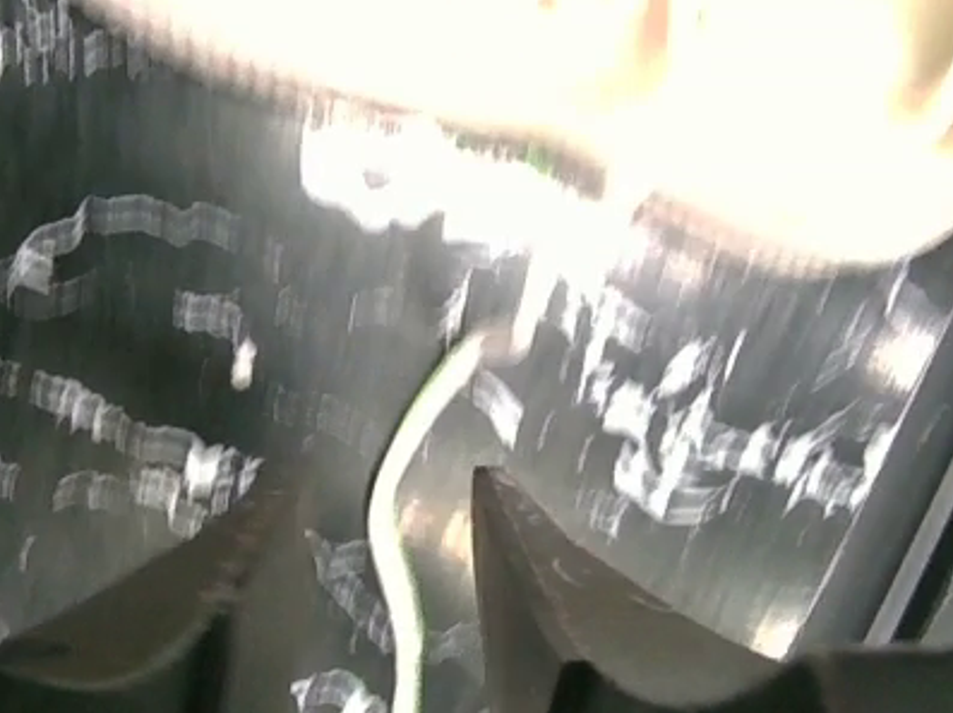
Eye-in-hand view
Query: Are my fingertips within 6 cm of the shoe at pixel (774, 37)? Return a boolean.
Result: False
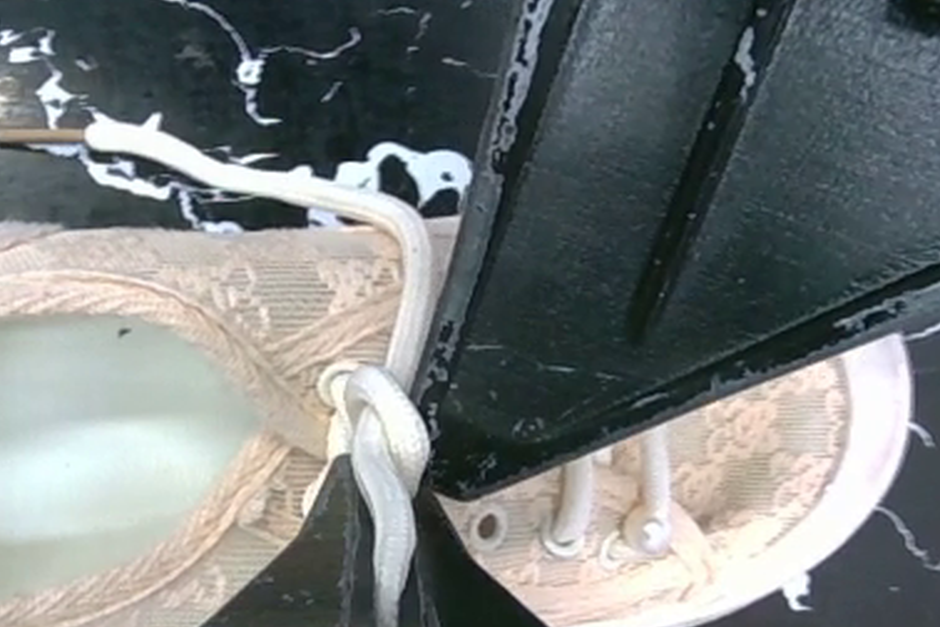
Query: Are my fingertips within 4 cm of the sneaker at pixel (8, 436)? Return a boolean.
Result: False
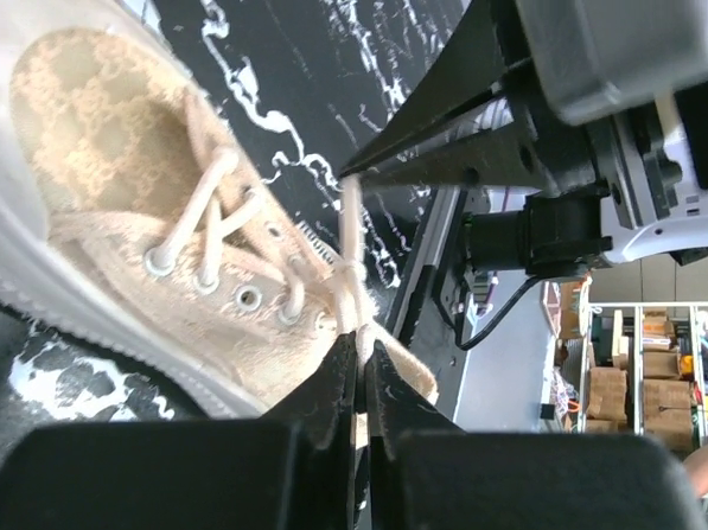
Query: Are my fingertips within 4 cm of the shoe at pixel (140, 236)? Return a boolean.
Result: False
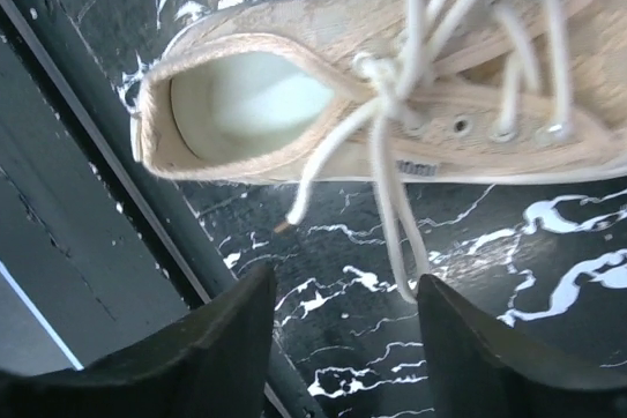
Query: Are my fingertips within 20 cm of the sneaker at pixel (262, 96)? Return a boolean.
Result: True
